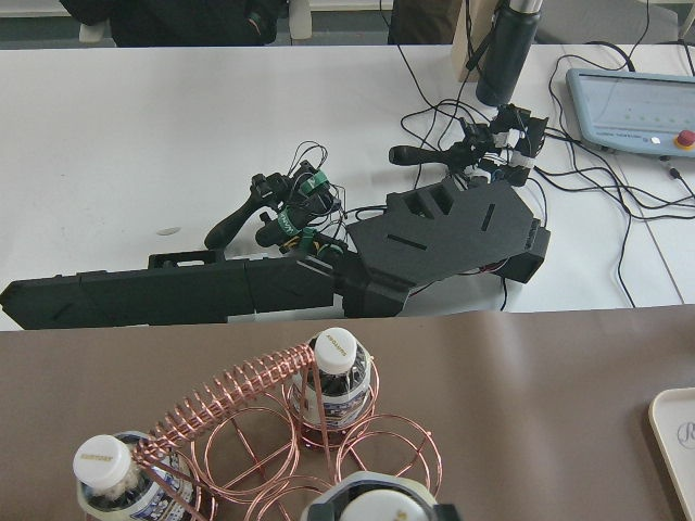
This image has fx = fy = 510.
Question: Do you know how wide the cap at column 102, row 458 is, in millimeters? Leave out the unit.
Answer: 33

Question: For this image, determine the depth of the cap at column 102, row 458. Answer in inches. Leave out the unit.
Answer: 12.2

